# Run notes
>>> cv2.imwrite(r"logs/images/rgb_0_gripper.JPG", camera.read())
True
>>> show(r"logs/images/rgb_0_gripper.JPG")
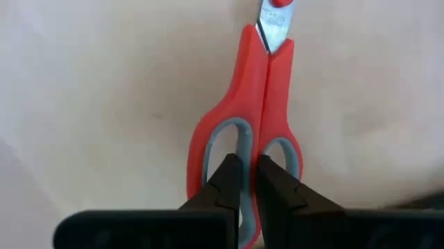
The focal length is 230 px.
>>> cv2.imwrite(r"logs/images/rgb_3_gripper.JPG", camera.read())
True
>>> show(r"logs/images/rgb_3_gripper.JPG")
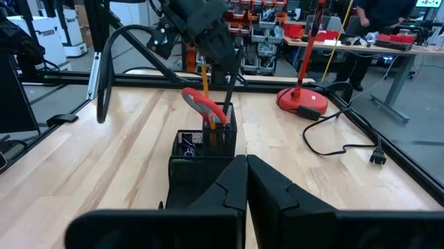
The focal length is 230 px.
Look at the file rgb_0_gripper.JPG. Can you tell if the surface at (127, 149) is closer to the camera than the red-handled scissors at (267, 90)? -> no
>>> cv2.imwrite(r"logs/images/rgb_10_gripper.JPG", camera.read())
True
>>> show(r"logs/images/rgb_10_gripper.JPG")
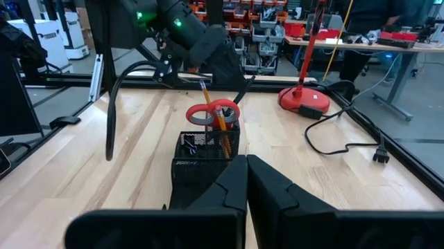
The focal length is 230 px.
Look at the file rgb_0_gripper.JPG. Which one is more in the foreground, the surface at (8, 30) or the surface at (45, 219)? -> the surface at (8, 30)
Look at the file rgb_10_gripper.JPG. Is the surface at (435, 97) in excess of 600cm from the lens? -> no
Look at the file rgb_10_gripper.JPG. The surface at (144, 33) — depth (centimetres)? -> 27.9cm
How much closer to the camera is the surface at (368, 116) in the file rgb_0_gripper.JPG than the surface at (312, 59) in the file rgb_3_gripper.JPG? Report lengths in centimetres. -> 255.1cm
